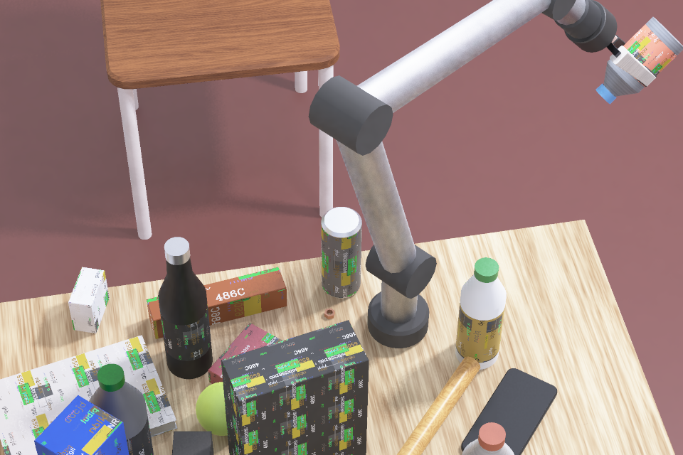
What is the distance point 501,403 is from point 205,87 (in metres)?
1.718

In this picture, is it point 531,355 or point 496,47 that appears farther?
point 496,47

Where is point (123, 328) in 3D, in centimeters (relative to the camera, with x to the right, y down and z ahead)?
(-29.0, 13.5, 210.1)

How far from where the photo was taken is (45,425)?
1978mm

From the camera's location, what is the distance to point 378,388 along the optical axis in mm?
2039

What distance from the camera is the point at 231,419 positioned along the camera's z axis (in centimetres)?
185.9

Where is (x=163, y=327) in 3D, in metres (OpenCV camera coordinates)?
(-0.224, 0.126, 1.990)

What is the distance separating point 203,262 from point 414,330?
1231 mm

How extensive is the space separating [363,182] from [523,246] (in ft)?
1.584

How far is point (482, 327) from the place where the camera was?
1.991 metres

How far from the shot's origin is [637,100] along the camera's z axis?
354.4 centimetres

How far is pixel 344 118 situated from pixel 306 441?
1.414 ft

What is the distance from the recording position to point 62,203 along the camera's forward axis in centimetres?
333.4

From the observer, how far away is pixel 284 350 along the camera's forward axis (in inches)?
71.54

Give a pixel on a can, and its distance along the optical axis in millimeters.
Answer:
[341,252], 2058 millimeters

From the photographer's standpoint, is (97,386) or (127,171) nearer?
(97,386)

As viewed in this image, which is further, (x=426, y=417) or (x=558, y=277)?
(x=558, y=277)

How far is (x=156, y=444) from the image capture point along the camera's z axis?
1.982 meters
